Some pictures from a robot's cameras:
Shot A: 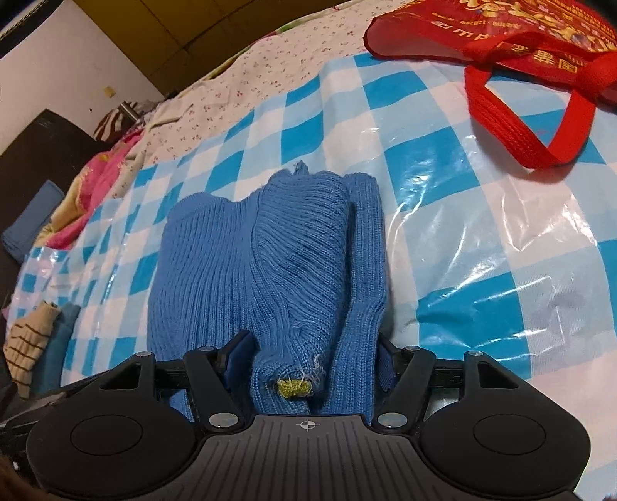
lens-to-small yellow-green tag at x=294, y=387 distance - 3.9 inches
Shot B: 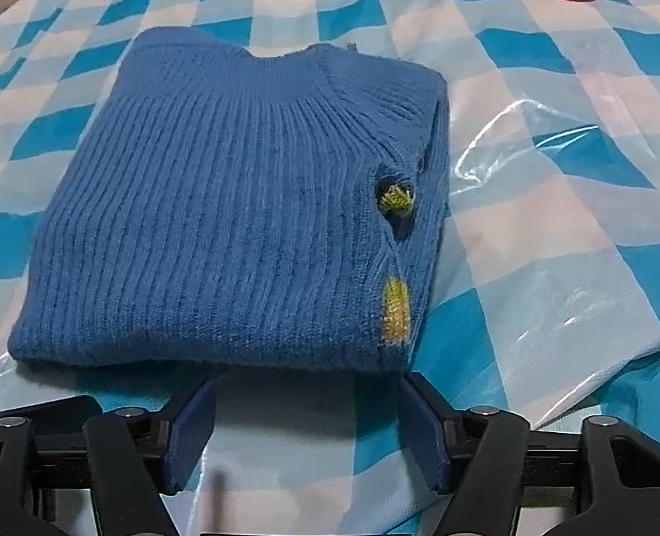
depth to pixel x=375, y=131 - 9.0 inches
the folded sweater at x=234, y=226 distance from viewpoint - 7.8 inches
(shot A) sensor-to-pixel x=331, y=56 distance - 14.9 inches
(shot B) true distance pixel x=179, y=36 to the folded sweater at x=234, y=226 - 7.6 inches
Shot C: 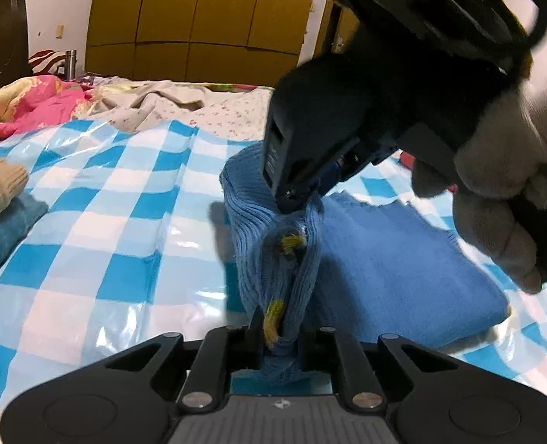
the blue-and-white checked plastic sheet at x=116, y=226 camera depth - 10.1 inches
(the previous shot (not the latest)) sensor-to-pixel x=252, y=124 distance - 9.7 inches
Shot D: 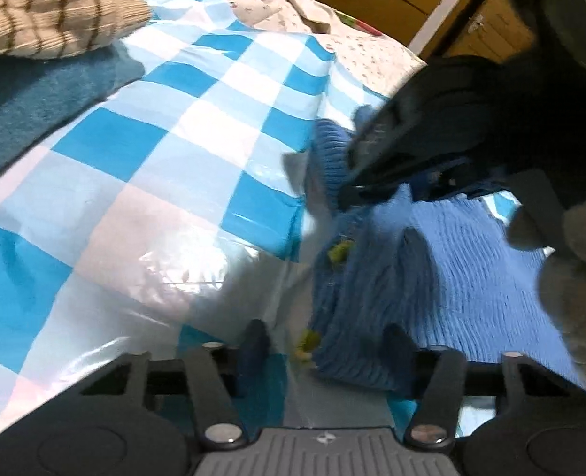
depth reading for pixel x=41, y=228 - 5.0 inches
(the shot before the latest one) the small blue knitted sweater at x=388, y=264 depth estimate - 9.6 inches
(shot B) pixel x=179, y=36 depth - 12.7 inches
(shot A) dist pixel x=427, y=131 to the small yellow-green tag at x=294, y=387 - 7.2 inches
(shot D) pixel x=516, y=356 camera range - 3.2 inches
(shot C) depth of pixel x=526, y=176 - 2.4 inches
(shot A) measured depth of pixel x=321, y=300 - 4.6 inches
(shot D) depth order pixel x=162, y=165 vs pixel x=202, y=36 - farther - pixel x=202, y=36
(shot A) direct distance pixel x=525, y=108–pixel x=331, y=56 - 13.7 inches
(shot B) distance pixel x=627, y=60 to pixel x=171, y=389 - 13.3 inches
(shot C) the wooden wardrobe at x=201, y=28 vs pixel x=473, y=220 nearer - pixel x=473, y=220
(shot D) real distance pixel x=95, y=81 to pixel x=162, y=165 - 2.9 inches
